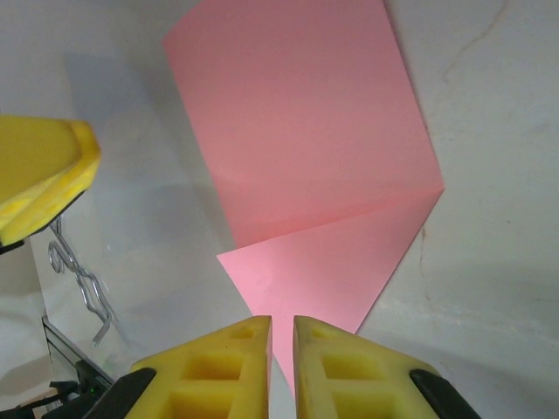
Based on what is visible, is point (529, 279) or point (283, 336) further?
point (283, 336)

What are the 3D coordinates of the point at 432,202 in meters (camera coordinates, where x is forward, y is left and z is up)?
(0.113, -0.051, 0.002)

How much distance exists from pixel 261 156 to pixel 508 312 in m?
0.11

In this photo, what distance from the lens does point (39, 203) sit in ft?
0.45

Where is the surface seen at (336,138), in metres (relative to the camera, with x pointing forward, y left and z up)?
(0.134, -0.023, 0.028)

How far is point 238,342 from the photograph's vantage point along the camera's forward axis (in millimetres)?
75

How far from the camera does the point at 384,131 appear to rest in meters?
0.12

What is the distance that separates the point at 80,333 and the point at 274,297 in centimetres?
41.1

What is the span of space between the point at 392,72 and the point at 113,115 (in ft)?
0.75

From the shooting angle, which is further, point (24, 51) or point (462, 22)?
point (24, 51)

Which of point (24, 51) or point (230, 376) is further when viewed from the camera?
point (24, 51)

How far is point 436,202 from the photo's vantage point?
113 mm

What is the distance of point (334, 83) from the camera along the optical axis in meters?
0.13

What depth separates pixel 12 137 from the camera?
0.354 feet

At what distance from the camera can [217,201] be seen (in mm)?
194

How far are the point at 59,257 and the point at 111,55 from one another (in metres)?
0.31

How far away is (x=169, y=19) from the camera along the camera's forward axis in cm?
19.5
